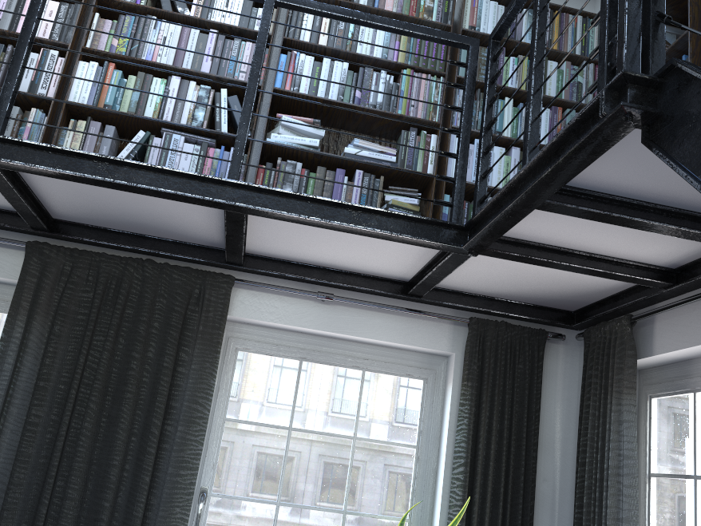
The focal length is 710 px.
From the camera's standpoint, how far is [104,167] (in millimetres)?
2527

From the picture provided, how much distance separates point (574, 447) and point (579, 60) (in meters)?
2.04

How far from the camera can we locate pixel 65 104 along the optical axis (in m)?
3.23

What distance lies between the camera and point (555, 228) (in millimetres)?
2529

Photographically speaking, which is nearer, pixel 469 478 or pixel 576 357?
pixel 469 478

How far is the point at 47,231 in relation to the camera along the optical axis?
3273 mm

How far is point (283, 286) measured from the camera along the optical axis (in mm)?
3467

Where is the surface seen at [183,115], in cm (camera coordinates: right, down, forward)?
(-79, -69, 334)

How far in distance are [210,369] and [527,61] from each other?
2263 millimetres

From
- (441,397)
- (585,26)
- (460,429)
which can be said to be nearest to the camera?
(460,429)

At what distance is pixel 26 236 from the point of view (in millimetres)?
3333

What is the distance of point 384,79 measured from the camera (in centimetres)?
355

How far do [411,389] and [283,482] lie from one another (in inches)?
30.4

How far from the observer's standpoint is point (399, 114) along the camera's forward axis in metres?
3.48

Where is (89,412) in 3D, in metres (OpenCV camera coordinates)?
(-1.11, 0.64, 3.06)

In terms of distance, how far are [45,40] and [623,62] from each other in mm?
2699

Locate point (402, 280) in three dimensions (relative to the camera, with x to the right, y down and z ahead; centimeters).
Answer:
(26, 9, 348)

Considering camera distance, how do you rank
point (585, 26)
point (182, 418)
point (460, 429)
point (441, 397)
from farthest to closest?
point (585, 26) → point (441, 397) → point (460, 429) → point (182, 418)

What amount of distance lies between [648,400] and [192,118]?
2.45m

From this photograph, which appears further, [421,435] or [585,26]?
[585,26]

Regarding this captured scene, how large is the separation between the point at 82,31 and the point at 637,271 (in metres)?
2.77

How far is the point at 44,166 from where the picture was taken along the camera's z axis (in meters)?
2.46

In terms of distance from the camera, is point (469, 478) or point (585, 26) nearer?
point (469, 478)
